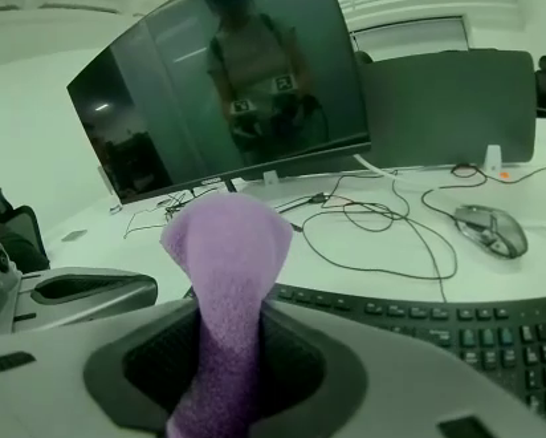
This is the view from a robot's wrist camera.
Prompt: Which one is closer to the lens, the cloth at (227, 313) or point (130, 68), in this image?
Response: The cloth at (227, 313) is the nearer one.

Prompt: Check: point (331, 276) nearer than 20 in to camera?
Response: Yes.

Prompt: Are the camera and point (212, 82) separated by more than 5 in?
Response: Yes.

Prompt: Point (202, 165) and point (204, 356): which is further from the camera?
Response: I'd go with point (202, 165).

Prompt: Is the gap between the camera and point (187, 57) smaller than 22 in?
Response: Yes.

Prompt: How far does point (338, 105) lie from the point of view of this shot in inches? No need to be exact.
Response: Roughly 12 in from the viewpoint.

